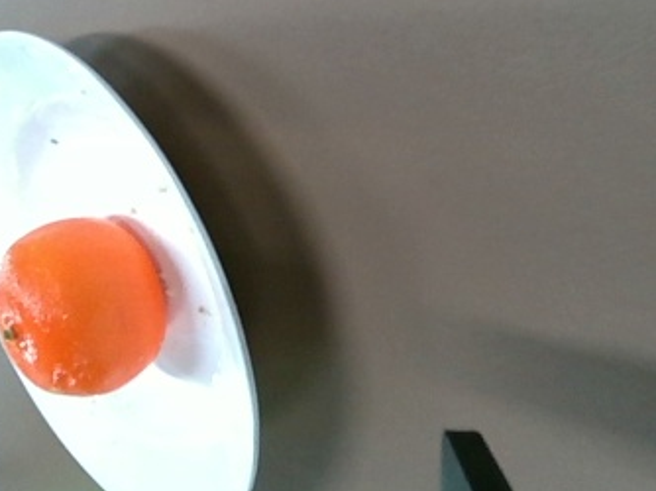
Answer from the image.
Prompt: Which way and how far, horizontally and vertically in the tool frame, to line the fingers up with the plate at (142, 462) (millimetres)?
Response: The gripper should go 48 millimetres left and 94 millimetres down.

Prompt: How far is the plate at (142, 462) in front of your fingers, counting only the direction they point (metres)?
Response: 0.172 metres more.

